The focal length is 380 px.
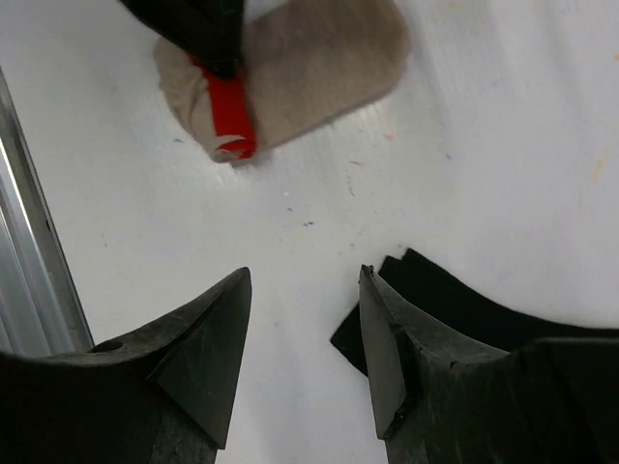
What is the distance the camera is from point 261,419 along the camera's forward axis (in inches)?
10.81

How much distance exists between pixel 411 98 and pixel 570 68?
102 millimetres

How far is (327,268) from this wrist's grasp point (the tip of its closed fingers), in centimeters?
11.5

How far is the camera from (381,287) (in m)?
0.120

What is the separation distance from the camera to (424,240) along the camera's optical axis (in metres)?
0.256

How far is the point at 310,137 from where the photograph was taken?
0.258 metres

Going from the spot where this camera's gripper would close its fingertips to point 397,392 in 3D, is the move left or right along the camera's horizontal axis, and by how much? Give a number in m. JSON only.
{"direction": "right", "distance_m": 0.022}

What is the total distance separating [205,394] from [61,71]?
11.08 inches

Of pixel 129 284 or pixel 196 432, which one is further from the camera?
pixel 129 284

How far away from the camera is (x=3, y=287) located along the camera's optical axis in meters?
0.282

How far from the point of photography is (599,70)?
239mm

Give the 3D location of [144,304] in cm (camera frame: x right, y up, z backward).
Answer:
(-12.6, -5.5, -27.6)

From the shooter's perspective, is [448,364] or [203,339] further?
[203,339]

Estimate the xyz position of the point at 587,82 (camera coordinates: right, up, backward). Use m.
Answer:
(0.173, 0.094, -0.240)

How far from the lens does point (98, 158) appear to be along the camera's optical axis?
0.271 m

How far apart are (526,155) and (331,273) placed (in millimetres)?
151

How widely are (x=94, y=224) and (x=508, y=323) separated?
0.299 metres

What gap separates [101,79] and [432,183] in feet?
0.796

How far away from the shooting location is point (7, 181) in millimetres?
276

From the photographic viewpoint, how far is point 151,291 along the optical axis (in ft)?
0.901

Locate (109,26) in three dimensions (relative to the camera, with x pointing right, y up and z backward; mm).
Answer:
(-146, 143, -264)

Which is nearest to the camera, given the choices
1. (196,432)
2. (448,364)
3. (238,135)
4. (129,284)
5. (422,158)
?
(448,364)

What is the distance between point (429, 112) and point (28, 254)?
0.306 meters

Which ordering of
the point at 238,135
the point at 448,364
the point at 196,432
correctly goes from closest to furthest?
the point at 448,364
the point at 196,432
the point at 238,135

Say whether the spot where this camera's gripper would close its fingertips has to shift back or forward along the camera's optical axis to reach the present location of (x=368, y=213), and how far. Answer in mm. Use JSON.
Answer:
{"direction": "forward", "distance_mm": 109}

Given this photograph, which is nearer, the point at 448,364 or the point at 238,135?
the point at 448,364

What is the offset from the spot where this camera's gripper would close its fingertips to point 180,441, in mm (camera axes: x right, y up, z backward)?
(-23, -25, 72)
